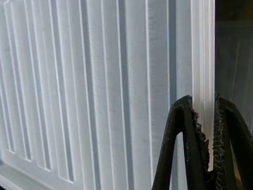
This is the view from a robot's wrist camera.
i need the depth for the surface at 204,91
12.8 cm
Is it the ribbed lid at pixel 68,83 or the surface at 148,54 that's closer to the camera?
the surface at 148,54
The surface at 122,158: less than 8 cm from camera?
no
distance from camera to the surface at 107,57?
19.9 cm
